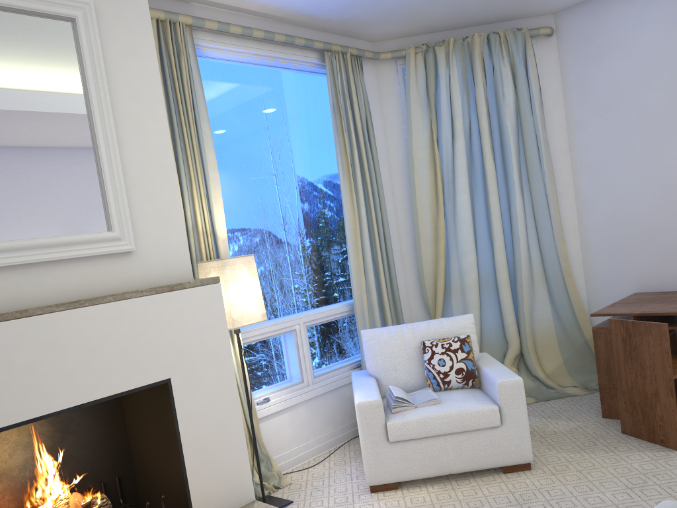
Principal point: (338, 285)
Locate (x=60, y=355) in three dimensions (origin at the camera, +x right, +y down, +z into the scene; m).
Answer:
(-0.93, 0.23, 1.96)

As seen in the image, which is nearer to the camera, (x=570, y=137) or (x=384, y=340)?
(x=384, y=340)

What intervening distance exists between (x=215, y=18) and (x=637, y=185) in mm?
2730

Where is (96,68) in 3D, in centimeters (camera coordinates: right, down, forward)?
(-90, -81, 217)

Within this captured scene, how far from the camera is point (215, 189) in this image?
290 centimetres

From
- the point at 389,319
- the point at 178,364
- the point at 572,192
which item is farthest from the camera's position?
the point at 572,192

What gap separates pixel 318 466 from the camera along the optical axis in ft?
10.6

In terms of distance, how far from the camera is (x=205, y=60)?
3.09 metres

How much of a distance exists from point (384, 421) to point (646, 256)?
2173mm

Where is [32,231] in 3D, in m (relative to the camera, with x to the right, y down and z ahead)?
(-1.05, -0.19, 2.01)

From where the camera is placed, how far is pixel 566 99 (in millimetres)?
3936

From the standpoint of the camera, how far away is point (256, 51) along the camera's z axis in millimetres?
3224

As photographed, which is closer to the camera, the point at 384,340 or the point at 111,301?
the point at 111,301

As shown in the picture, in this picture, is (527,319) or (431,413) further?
(527,319)

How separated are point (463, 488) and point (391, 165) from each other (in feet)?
7.24

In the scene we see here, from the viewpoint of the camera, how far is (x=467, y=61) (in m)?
3.87

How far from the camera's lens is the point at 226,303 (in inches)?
102

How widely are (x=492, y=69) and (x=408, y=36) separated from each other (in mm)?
603

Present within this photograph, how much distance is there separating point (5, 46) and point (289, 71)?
1.81 m

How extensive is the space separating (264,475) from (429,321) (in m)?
1.20

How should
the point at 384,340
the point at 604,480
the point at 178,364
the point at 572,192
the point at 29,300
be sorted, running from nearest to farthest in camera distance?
the point at 29,300
the point at 178,364
the point at 604,480
the point at 384,340
the point at 572,192

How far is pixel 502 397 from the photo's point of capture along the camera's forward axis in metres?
2.74

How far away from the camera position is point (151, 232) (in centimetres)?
233
